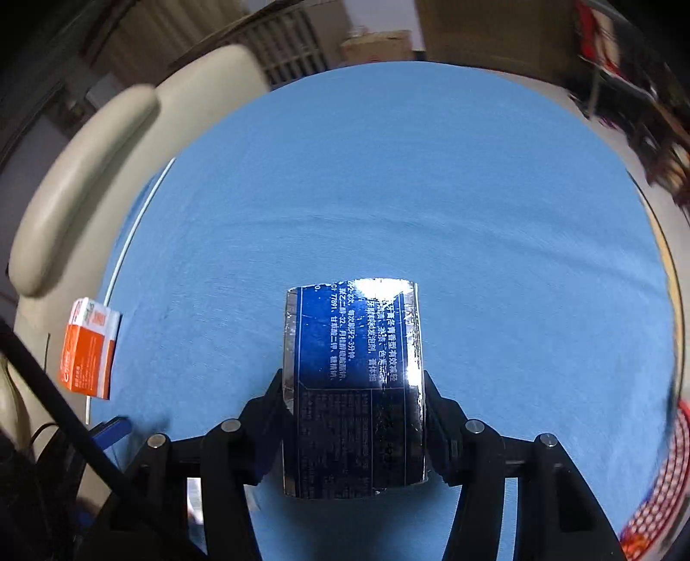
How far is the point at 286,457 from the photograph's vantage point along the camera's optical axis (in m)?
0.083

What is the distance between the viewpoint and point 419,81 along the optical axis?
0.251m

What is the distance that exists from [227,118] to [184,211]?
0.272 meters

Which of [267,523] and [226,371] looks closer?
[267,523]

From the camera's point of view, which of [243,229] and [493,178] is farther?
[243,229]

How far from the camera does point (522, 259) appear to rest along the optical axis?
0.460 ft

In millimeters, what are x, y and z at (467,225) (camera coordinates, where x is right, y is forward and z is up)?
(79, 160, 52)

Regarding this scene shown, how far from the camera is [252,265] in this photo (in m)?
0.202

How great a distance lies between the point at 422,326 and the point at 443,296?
0.022 meters

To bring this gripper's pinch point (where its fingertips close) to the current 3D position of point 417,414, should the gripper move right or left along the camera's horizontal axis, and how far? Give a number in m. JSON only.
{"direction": "right", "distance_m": 0.022}

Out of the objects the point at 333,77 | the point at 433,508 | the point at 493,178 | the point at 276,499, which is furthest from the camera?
the point at 333,77

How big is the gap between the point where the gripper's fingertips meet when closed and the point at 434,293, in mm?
70

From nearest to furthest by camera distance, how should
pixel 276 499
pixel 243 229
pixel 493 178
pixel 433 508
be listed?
pixel 433 508, pixel 276 499, pixel 493 178, pixel 243 229

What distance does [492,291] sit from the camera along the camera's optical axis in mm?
143

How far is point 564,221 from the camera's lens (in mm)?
135

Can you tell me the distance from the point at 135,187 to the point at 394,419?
62.5 cm

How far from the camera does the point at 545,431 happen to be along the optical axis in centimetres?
10.5

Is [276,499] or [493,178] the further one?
[493,178]

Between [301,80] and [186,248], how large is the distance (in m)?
0.384

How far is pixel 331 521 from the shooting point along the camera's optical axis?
0.387 feet

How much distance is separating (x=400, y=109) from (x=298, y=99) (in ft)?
0.632

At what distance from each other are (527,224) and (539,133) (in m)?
0.132

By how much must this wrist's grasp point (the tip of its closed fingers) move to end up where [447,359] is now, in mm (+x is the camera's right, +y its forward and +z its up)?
(54, 9, 5)

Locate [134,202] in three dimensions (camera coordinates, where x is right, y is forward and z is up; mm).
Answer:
(-435, 378, 203)

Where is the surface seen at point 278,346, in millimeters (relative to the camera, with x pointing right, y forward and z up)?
(-46, 169, -29)

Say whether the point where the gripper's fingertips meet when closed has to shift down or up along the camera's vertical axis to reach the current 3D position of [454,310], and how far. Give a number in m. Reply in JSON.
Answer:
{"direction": "up", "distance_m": 0.032}

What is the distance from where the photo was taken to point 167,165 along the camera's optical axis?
38.9 centimetres
